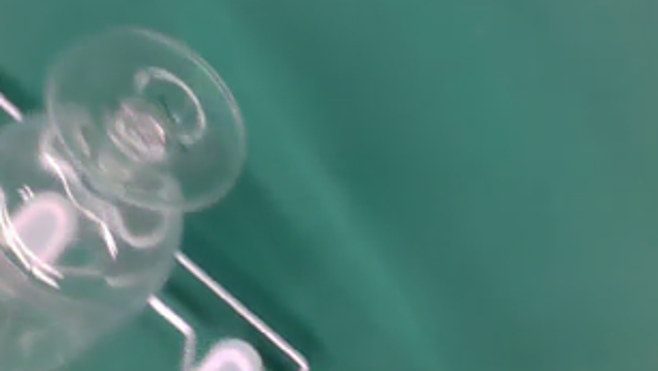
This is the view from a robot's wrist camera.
d_depth(point <614, 88>, point <11, 211>) (centimeters): 17.2
point <410, 260> depth (from camera) (centimeters): 49.3
point <399, 324> observed depth (centimeters): 49.1
est. distance point <11, 211> to point <614, 88> (centimeters): 31.1
point <406, 256> distance from point <58, 9> (centimeters): 21.8
point <260, 39> depth (from camera) (centimeters): 49.2
camera range to point <406, 256> (centimeters): 49.3
